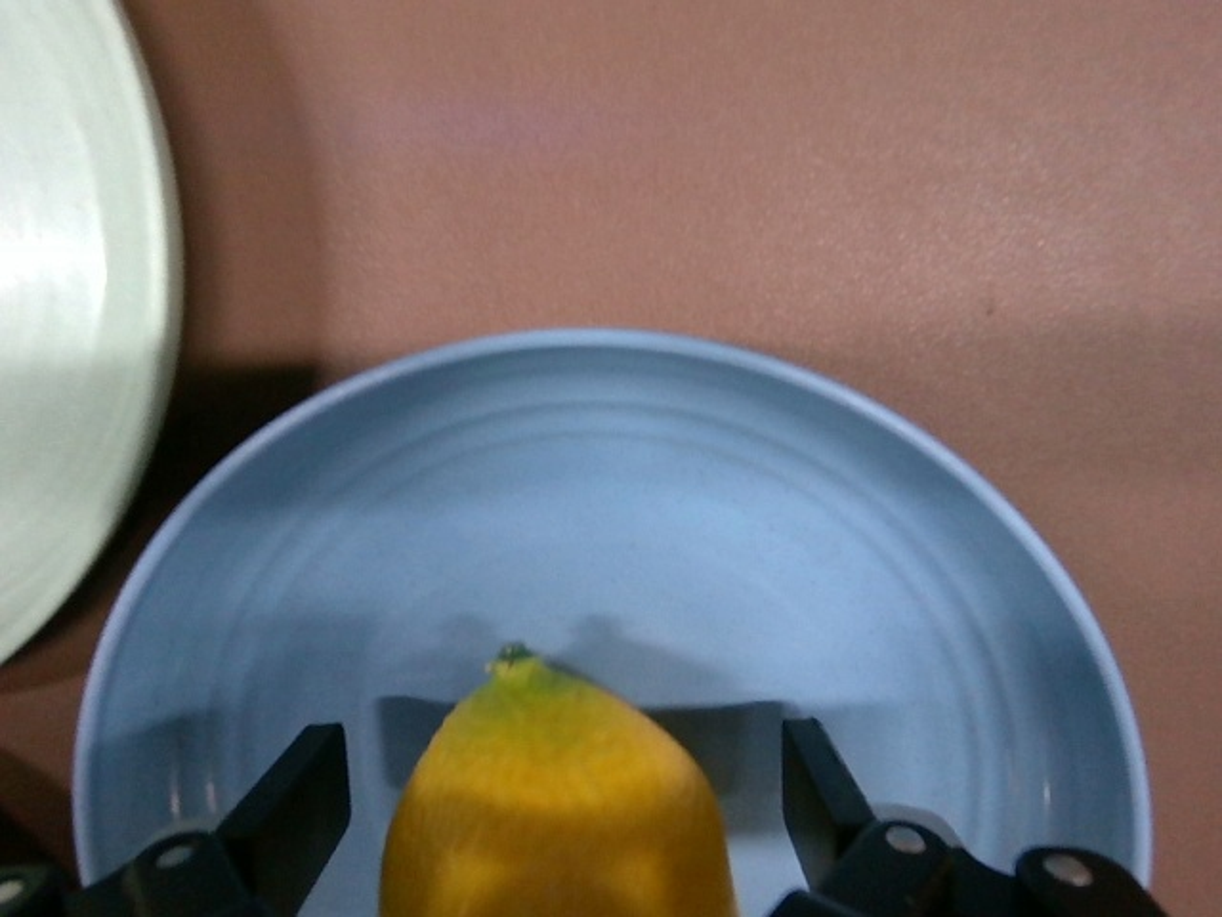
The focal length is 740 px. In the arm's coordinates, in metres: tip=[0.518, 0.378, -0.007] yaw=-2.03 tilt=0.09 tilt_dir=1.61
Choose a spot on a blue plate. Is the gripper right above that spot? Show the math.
Blue plate: pixel (766, 514)
Where the gripper would land: (566, 730)
Offset right in the image ≈ 0.041 m
Offset up in the image ≈ 0.053 m
Image right, in the arm's axes = (cos(yaw), sin(yaw)) = (cos(-2.03), sin(-2.03)) = (-0.443, -0.896)
Image up, in the arm's axes = (-sin(yaw), cos(yaw)) = (0.896, -0.443)
Move = offset right × image right + offset up × image up = 0.041 × (-0.443, -0.896) + 0.053 × (0.896, -0.443) = (0.029, -0.060) m
Goal = tip + move = (0.518, 0.378) + (0.029, -0.060) = (0.547, 0.318) m
Distance to move = √(0.029² + (-0.060)²) = 0.067 m
Lined up (within 0.02 m)? 0.067 ≥ 0.02, so no
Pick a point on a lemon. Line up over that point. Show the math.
Lemon: pixel (558, 793)
Where the gripper would land: (566, 730)
Offset right in the image ≈ 0.005 m
Offset up in the image ≈ 0.016 m, ignoring height (the point only appears below the landing spot because of the viewpoint)
Image right, in the arm's axes = (cos(yaw), sin(yaw)) = (cos(-2.03), sin(-2.03)) = (-0.443, -0.896)
Image up, in the arm's axes = (-sin(yaw), cos(yaw)) = (0.896, -0.443)
Move = offset right × image right + offset up × image up = 0.005 × (-0.443, -0.896) + 0.016 × (0.896, -0.443) = (0.012, -0.012) m
Goal = tip + move = (0.518, 0.378) + (0.012, -0.012) = (0.530, 0.366) m
Distance to move = √(0.012² + (-0.012)²) = 0.017 m
Lined up before the move (within 0.02 m)? 0.017 < 0.02, so yes
